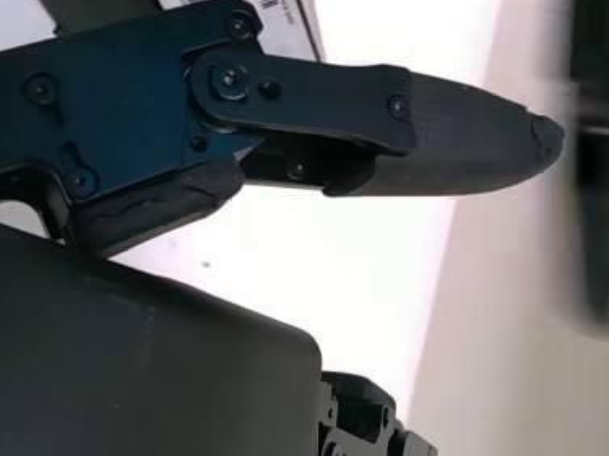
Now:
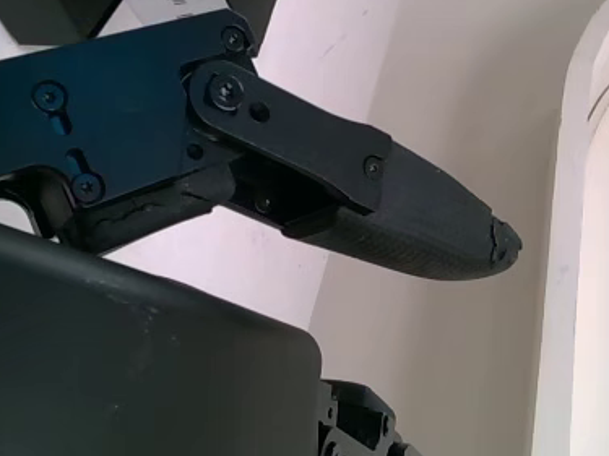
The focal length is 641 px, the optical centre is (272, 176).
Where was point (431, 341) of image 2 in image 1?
[541, 380]
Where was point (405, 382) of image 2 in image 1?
[514, 425]
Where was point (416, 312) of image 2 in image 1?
[523, 348]
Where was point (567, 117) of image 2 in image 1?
out of view
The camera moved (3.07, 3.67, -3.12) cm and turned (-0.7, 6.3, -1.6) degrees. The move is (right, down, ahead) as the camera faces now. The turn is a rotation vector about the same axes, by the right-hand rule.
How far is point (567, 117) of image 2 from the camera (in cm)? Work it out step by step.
In image 1: out of view, so can't triangulate
Depth by eye ≈ 85.4 cm
